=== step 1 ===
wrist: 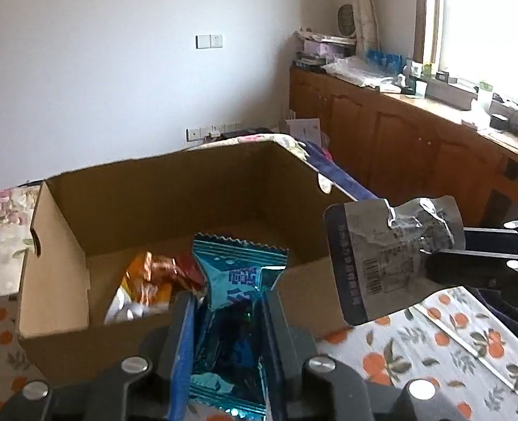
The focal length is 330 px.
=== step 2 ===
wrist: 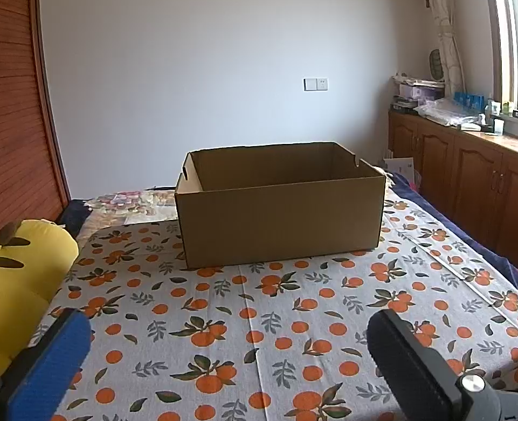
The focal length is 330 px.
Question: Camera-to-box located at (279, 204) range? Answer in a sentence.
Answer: From where the picture was taken, the box located at (279, 204) is about 45.3 centimetres away.

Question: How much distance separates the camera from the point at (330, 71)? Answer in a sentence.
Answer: The picture puts the point at (330, 71) at a depth of 214.9 centimetres.

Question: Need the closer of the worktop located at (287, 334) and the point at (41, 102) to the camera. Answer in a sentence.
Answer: Measured from the camera, the closer of the worktop located at (287, 334) and the point at (41, 102) is the worktop located at (287, 334).

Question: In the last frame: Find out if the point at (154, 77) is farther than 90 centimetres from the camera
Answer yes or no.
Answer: Yes.

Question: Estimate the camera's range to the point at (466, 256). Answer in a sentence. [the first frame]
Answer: From the look of it, the point at (466, 256) is 13.9 centimetres from the camera.

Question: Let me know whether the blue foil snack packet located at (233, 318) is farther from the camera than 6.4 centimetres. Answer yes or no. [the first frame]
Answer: Yes.

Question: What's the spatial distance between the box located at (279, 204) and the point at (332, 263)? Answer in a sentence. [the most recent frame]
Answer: Going straight from the box located at (279, 204) to the point at (332, 263) covers 12.1 centimetres.

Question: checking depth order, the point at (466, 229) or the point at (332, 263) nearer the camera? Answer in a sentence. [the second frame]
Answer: Of the point at (466, 229) and the point at (332, 263), the one in front from the camera's view is the point at (332, 263).

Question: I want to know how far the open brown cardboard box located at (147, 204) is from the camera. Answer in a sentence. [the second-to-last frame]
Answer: Measured from the camera, the open brown cardboard box located at (147, 204) is 40.2 centimetres away.

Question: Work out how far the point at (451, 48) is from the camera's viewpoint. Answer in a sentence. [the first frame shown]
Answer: Relative to the camera, the point at (451, 48) sits at a depth of 156.3 centimetres.

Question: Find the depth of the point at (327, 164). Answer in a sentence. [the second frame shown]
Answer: From the lens, the point at (327, 164) is about 67.9 centimetres away.

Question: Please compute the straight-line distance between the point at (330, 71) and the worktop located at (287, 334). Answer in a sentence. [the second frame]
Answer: The direct distance between the point at (330, 71) and the worktop located at (287, 334) works out to 216.4 centimetres.

